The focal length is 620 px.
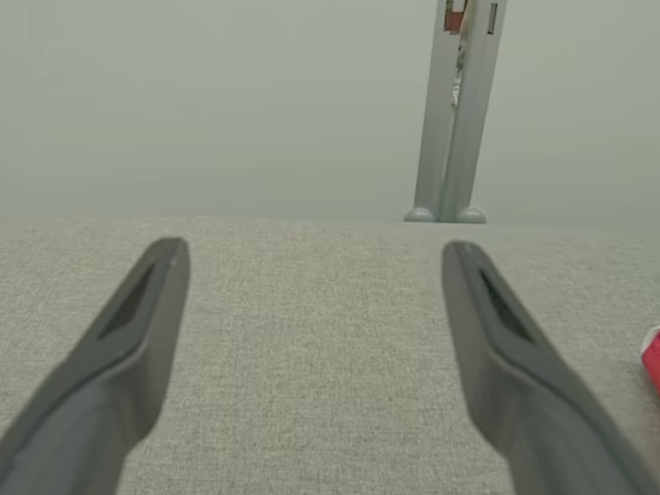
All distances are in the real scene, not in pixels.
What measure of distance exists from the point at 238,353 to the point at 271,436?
5.9cm

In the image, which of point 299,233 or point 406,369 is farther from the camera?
point 299,233

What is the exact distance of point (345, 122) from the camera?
75.1cm

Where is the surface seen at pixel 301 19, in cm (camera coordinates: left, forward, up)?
(3.2, 68.9, 26.0)

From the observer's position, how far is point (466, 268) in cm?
9.9

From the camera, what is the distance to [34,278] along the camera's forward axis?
38.2 cm

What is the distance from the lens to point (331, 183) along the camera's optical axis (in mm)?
787

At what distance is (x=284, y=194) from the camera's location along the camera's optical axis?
2.591ft

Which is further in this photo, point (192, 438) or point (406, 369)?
point (406, 369)

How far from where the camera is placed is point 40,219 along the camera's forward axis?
47.5 centimetres

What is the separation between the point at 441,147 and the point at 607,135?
207 mm

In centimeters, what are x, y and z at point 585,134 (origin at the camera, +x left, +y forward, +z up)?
(-31.7, 77.8, 14.2)

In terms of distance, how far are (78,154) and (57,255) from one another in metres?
0.375

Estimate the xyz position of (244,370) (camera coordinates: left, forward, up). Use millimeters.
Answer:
(43, 309, -62)

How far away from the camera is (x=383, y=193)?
0.799 metres

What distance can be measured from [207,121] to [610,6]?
0.486 metres

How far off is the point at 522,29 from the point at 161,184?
47.2 cm

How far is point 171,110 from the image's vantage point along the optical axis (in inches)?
28.67

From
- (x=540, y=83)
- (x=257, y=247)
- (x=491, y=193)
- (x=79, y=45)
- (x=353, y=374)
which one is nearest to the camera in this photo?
(x=353, y=374)

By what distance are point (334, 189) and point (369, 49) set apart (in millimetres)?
180

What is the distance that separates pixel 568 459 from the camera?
0.071 metres

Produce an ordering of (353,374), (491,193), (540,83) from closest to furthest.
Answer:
(353,374), (540,83), (491,193)

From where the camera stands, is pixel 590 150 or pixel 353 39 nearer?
pixel 353 39
